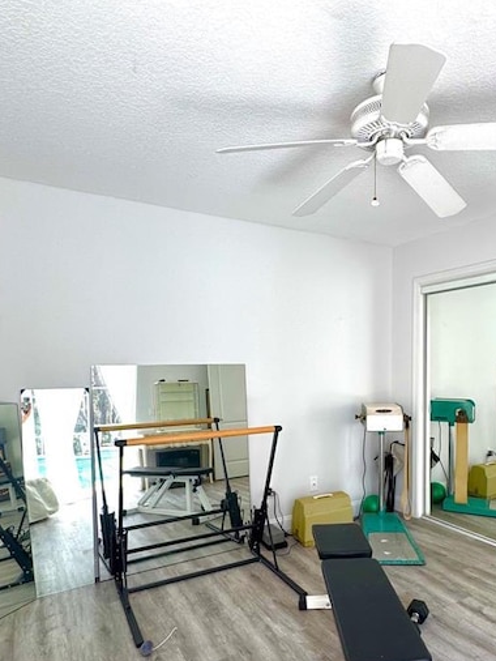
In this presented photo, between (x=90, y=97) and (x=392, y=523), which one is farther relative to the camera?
(x=392, y=523)

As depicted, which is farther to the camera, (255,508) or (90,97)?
(255,508)

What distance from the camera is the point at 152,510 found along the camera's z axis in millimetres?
3135

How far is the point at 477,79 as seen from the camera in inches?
68.3

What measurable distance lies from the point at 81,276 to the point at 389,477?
323 cm

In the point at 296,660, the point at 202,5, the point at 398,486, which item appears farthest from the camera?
the point at 398,486

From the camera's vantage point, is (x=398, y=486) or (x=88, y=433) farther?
(x=398, y=486)

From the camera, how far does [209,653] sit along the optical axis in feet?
6.46

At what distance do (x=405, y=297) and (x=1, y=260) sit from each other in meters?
3.32

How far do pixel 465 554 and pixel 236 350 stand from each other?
8.16ft

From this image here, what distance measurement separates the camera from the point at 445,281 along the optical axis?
364 cm

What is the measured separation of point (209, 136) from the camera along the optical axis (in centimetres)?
233

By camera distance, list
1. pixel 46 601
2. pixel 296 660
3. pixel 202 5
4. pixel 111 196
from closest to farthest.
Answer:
pixel 202 5 → pixel 296 660 → pixel 46 601 → pixel 111 196

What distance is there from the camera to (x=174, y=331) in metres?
3.36

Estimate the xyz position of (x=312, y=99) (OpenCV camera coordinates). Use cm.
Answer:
(31, -99, 195)

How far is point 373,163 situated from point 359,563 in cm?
188

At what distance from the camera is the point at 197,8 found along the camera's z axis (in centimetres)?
156

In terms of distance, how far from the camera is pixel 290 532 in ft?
11.5

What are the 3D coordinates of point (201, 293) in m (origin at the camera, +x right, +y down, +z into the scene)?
(-0.34, -0.26, 3.47)

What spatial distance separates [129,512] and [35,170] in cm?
235

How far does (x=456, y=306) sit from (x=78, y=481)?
3611mm

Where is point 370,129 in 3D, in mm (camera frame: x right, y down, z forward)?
(485, -751, 1662)

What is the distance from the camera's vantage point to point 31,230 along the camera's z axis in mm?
3040
